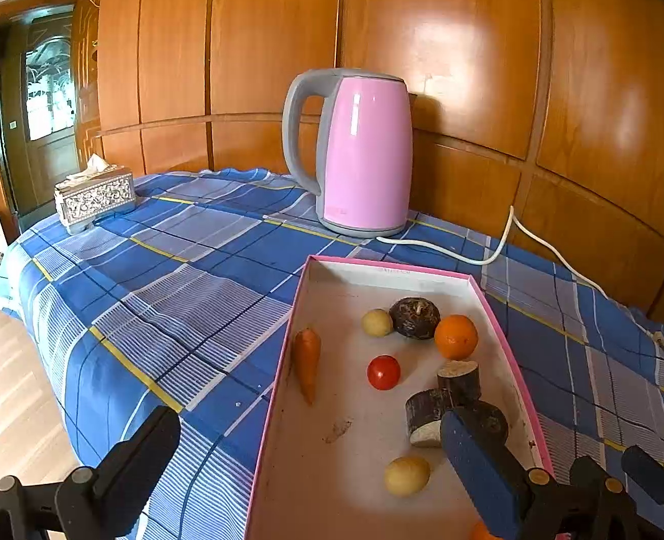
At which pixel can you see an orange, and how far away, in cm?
[456,336], 24.1 cm

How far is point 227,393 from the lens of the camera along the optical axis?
208 millimetres

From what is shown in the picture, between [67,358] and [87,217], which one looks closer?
[67,358]

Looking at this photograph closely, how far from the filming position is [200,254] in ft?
1.30

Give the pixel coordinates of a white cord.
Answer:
[493,256]

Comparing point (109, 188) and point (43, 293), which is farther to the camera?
point (109, 188)

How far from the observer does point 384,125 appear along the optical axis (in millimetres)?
387

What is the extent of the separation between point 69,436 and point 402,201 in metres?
0.54

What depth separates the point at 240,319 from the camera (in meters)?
0.29

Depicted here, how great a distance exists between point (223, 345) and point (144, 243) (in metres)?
0.29

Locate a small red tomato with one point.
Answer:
(383, 372)

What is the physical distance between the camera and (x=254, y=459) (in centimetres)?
16.6

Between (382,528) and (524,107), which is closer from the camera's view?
(382,528)

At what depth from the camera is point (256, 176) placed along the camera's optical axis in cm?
72.9

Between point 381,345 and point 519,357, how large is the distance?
0.15m

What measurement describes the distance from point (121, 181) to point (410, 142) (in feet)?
1.78

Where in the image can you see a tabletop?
(190, 287)

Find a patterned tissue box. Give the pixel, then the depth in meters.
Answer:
(96, 200), 0.484 meters

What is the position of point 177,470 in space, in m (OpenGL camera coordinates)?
(-0.104, -0.132, -0.159)

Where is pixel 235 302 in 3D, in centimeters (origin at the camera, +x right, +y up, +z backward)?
(-9.9, -3.2, -31.0)

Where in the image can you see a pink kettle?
[366,155]

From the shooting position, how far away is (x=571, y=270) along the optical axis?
435 millimetres

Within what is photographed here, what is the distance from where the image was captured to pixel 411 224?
52.0 centimetres
